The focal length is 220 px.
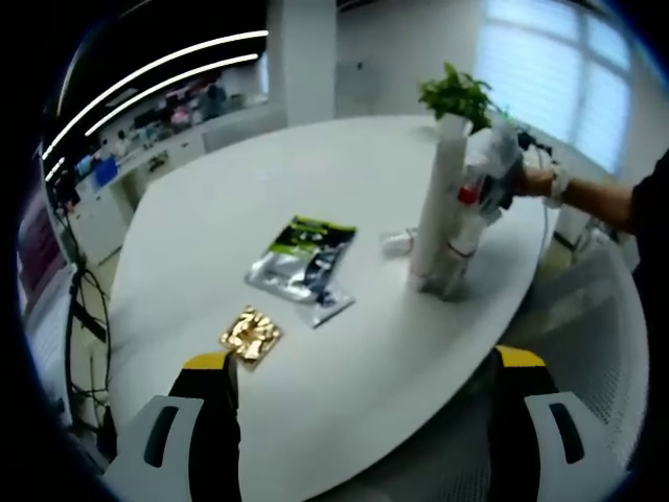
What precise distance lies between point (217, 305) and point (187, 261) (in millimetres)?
135

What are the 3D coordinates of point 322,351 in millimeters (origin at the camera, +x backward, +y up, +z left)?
(-219, -100, 36)

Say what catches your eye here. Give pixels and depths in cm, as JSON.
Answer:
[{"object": "tall white tube", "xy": [438, 199], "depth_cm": 17.8}, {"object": "foil pouch", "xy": [302, 269], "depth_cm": 29.6}, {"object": "white table", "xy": [314, 178], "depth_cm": 50.2}]

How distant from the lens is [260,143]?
0.78 m

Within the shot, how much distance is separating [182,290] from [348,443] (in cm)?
31.1

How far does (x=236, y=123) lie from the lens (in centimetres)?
91.6

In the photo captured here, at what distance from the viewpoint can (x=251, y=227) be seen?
36.9 cm

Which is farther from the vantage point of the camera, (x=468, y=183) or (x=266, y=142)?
(x=266, y=142)

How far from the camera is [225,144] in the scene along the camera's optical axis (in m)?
0.93

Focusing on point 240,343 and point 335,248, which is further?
point 335,248

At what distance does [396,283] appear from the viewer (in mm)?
285

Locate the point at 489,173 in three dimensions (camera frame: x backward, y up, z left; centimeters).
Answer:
(-24.0, 11.2, -17.7)

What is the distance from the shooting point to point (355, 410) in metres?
0.17

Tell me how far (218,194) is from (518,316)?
66.9cm

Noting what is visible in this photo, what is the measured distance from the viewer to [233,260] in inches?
12.24

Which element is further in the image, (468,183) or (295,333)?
(295,333)

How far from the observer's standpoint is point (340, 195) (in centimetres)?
44.2

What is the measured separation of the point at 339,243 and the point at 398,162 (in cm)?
38.1
